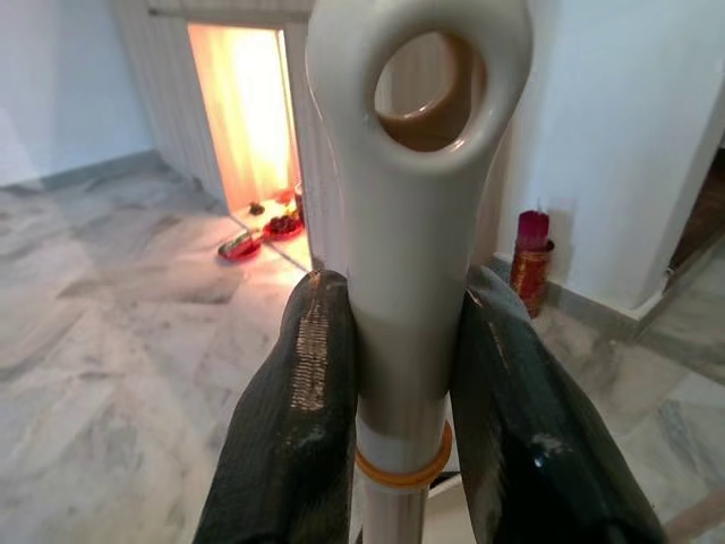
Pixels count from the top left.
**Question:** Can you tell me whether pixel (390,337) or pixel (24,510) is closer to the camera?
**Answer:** pixel (390,337)

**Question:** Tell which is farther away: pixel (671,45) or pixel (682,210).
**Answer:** pixel (682,210)

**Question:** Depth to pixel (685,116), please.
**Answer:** approximately 92.5 centimeters

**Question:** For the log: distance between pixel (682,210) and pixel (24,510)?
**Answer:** approximately 152.2 centimeters

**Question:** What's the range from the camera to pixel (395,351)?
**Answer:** approximately 8.0 centimeters

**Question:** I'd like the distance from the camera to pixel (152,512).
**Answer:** approximately 89.7 centimeters

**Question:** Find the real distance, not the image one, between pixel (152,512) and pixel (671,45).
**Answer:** approximately 136.1 centimeters

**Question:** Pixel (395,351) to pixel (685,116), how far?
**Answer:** approximately 110.5 centimeters

